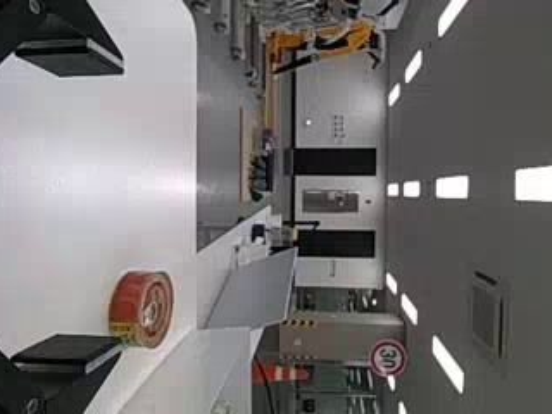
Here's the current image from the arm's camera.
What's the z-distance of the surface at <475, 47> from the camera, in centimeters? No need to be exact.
439
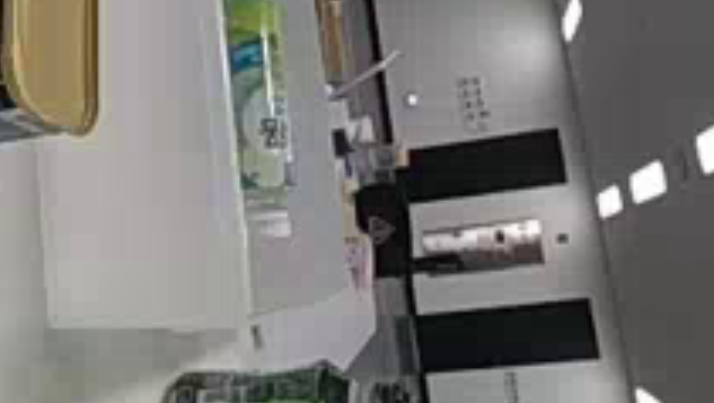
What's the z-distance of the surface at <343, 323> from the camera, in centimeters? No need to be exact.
158
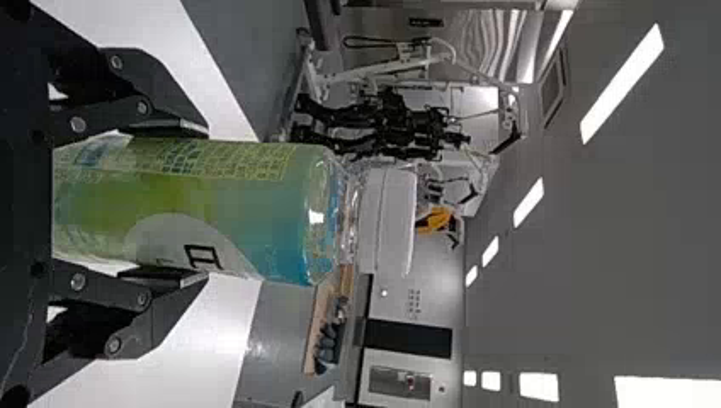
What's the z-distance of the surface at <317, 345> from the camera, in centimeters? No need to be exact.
456
